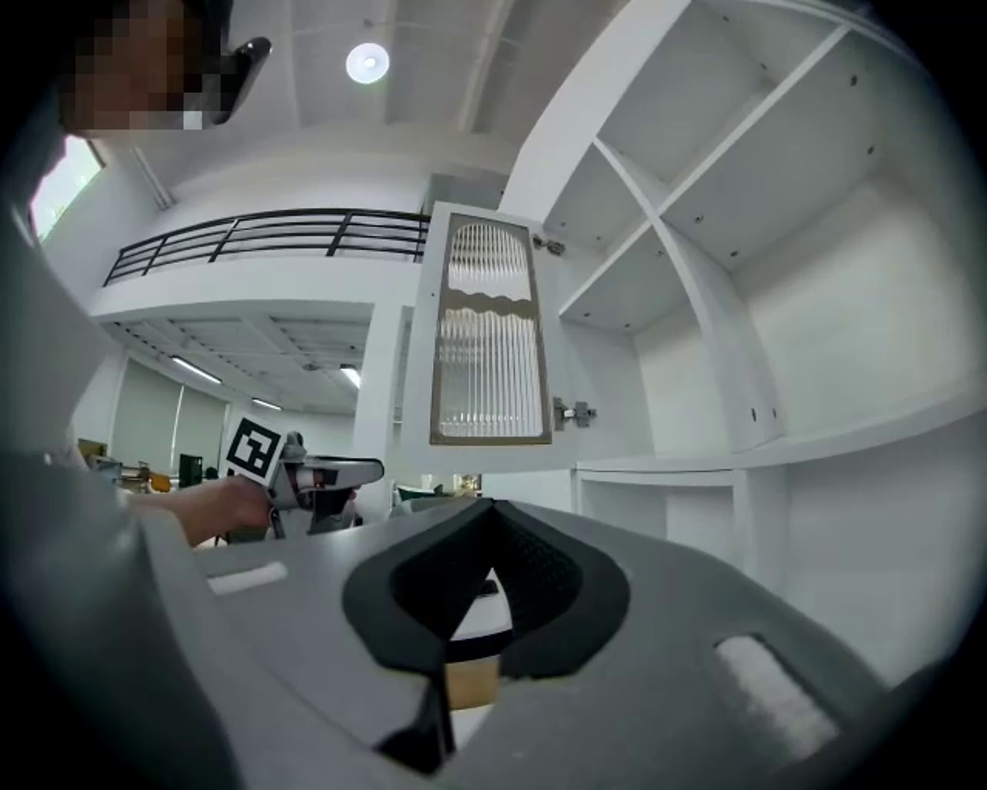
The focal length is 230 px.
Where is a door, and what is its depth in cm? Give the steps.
Location: (486, 332)
Endpoints: (410, 337), (562, 337)
Size in pixels = 562 - 410 = 152 px
Actual size ≈ 29.7 cm
Depth = focal length · actual size / size in pixels = 230 · 29.7 / 152 = 44.9 cm
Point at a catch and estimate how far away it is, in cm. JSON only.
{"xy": [572, 412], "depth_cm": 42.5}
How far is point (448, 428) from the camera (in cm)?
36.4
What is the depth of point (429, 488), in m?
6.139
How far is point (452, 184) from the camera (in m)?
2.792
